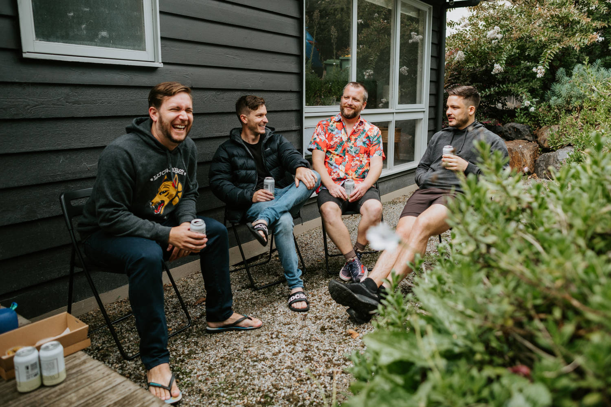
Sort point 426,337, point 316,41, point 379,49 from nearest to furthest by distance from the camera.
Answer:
point 426,337 < point 316,41 < point 379,49

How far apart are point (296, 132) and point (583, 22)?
6.69 metres

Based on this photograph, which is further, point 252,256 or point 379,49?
point 379,49

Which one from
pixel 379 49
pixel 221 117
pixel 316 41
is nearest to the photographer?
pixel 221 117

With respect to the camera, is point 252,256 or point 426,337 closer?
point 426,337

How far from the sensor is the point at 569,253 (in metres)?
0.74

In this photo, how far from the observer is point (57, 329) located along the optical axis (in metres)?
1.84

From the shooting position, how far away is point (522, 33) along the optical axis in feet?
26.5

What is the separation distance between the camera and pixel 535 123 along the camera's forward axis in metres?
8.16

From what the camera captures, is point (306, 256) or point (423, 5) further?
point (423, 5)

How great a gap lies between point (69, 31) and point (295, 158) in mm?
1641

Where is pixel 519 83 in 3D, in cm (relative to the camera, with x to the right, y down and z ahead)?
(421, -236, 834)

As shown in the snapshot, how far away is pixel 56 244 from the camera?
2518 mm

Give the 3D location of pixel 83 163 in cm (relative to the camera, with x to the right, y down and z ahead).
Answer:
(-136, -25, 260)

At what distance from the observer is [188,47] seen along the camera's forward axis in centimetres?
313

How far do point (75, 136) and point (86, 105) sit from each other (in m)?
0.20

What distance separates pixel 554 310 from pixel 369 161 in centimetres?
297

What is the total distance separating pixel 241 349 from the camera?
2.36 meters

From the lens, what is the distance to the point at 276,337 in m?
2.49

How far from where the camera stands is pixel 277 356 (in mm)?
2293

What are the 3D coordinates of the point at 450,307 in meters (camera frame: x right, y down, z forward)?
(0.29, 0.21, 0.84)

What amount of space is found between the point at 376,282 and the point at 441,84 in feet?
16.9

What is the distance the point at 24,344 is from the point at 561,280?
1921mm
